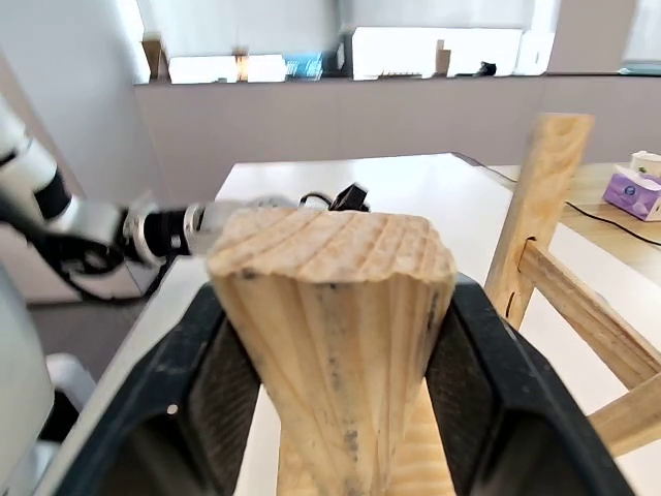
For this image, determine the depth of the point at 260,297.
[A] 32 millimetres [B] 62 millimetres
B
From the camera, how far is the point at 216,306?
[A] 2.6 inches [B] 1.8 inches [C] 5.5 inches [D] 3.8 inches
A
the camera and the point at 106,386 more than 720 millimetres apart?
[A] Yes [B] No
B
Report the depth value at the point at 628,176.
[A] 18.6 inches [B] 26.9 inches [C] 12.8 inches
B
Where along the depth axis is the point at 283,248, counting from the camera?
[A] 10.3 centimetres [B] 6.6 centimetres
B
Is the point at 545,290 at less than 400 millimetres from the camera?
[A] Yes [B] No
A
